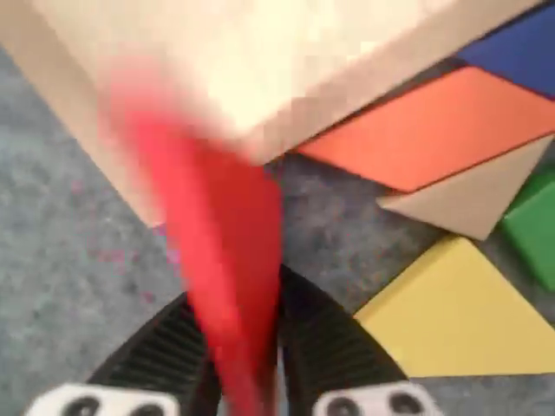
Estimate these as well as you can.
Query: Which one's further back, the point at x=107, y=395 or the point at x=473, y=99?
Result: The point at x=473, y=99
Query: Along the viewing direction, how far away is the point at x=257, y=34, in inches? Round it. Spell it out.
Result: Four inches
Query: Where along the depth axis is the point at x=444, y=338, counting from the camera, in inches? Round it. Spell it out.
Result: Five inches
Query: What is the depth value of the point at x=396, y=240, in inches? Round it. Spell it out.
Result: Five inches
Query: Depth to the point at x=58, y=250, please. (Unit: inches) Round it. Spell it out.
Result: Five inches
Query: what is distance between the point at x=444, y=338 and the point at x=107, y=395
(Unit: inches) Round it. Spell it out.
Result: Four inches
